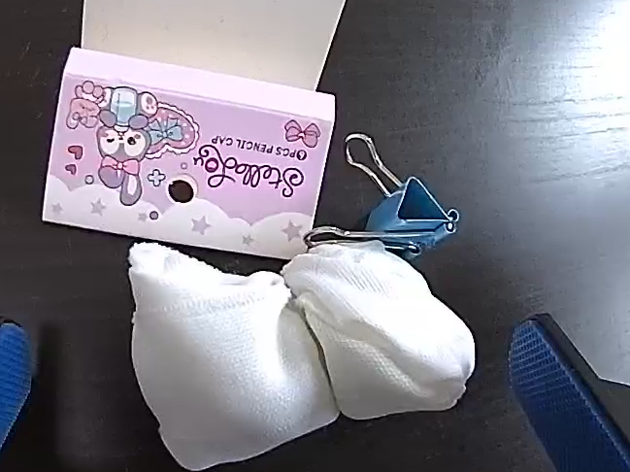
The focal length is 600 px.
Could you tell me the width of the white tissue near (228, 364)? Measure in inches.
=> Something like 1.3 inches.
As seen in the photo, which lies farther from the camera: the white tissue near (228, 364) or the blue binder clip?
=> The blue binder clip is farther.
